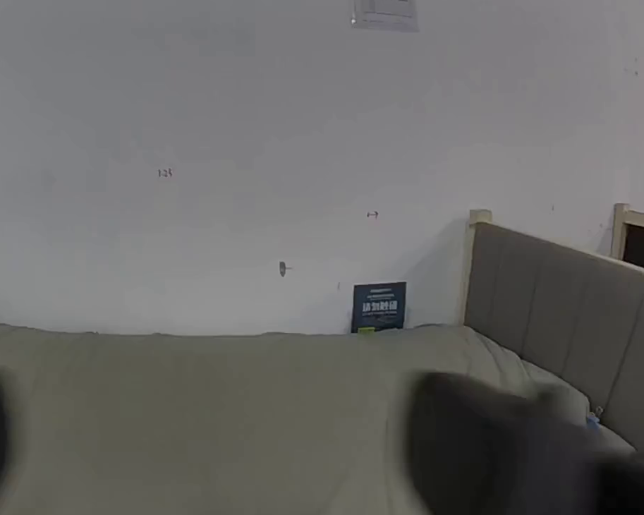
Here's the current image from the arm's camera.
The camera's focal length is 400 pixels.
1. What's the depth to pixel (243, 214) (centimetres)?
114.5
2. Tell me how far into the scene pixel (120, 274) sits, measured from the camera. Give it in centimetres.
110.4
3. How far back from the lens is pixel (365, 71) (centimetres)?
112.3
